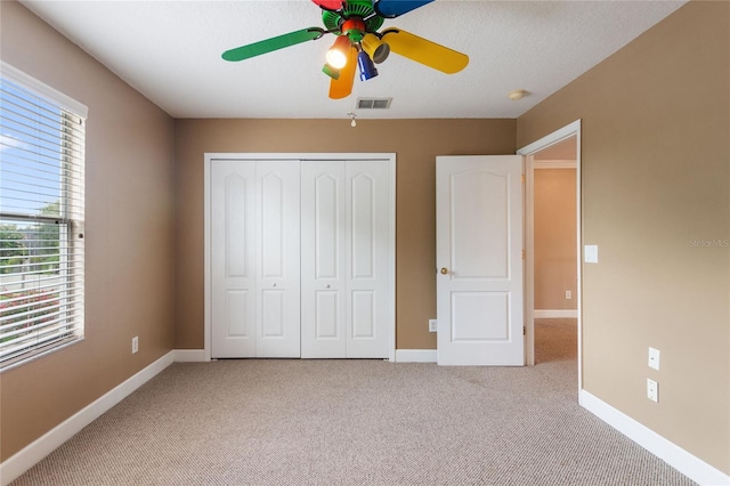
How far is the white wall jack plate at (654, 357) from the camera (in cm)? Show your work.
Opposite edges: (654, 348), (653, 369)
True size ≈ 12.2 cm
Size in pixels = √((654 - 653)² + (369 - 348)²) = 21 px
Focal length ≈ 310 px
Depth = focal length · true size / size in pixels = 310 · 12.2 / 21 = 180.1 cm
